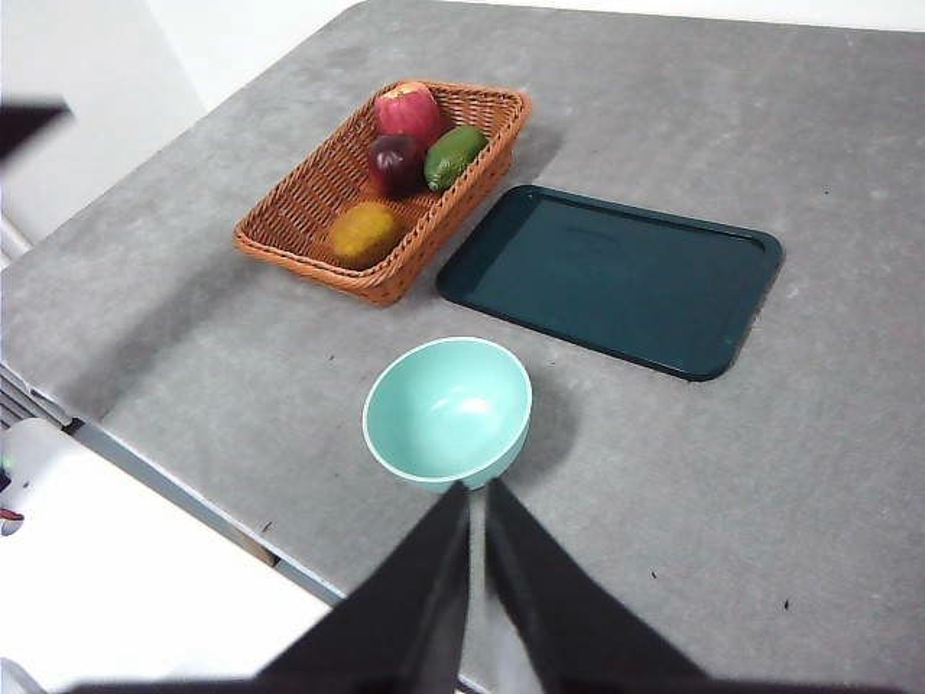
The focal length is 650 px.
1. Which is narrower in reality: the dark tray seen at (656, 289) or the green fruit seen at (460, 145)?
the green fruit
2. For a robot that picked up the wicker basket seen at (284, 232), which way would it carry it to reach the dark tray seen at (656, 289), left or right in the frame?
right
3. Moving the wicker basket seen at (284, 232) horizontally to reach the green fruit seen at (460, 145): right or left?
right
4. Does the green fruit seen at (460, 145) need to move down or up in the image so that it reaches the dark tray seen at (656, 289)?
down
